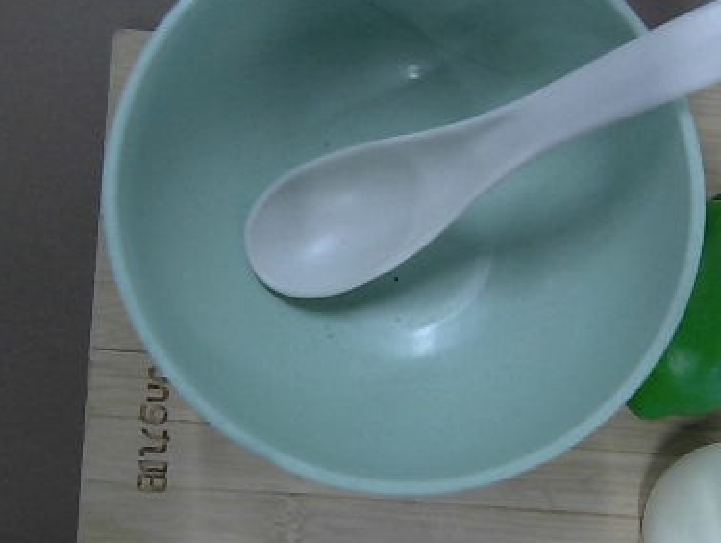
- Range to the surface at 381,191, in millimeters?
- about 238mm
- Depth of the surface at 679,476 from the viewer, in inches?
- about 11.2in
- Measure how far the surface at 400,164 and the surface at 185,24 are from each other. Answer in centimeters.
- about 6.4cm
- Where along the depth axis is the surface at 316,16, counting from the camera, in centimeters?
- about 23.1cm
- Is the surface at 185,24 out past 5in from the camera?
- yes
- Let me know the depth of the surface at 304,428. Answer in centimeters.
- about 20.9cm
